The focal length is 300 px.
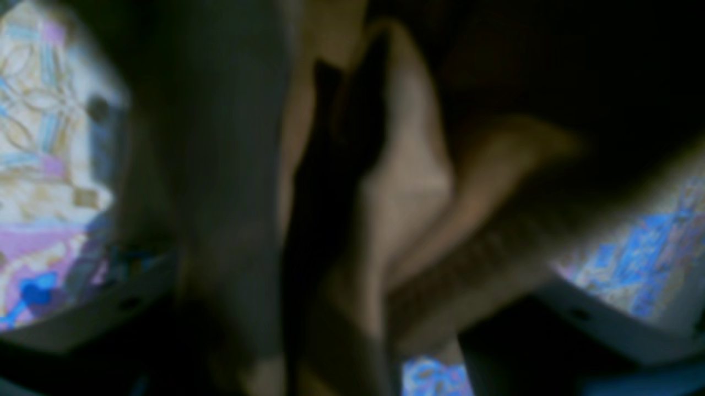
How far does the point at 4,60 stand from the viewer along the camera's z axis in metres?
0.10

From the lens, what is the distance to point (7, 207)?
0.340 feet

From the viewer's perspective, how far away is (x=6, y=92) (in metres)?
0.10

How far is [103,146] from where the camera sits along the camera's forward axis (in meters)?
0.11
